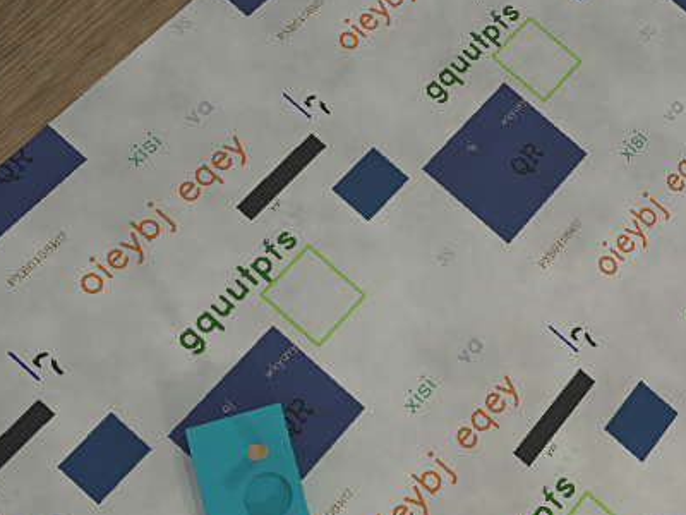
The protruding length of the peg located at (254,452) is 1.7 inches.
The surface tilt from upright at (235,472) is 90°.
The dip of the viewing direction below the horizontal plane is 73°.
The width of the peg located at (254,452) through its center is 0.3 inches.
